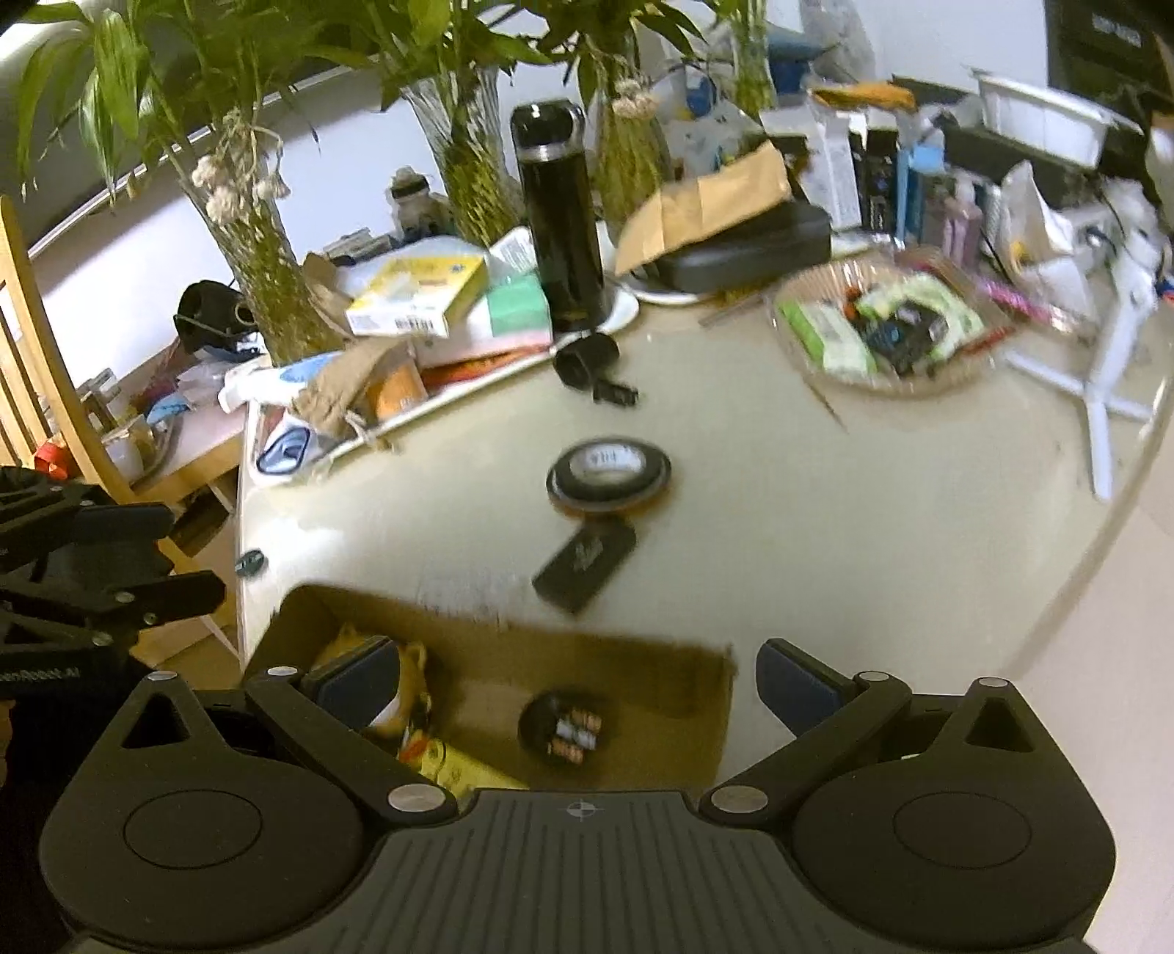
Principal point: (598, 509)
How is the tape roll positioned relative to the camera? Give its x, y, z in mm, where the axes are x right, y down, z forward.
[19, -27, 377]
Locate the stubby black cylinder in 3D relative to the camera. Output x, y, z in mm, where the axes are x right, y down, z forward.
[1, -128, 460]
